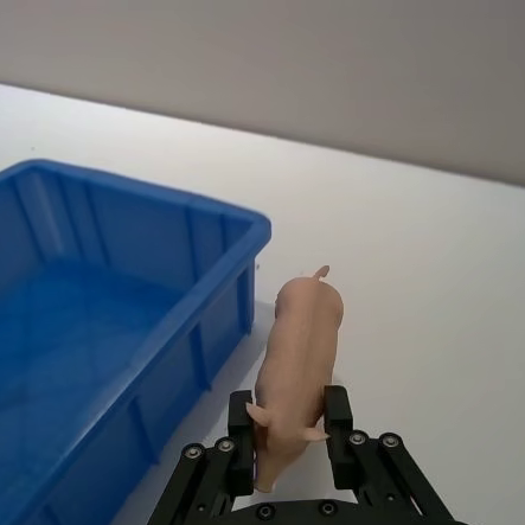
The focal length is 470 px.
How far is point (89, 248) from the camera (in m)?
0.326
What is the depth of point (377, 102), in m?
0.460
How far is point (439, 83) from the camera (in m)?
0.427
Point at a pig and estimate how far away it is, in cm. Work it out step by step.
Pixel: (299, 354)
Opposite edges: (275, 484), (310, 277)
Apparent size = √((310 - 275)² + (484 - 277)²) = 210 px
Actual size ≈ 8.1 cm
Distance = focal length × actual size / apparent size = 470 × 8.1 / 210 = 18.1 cm
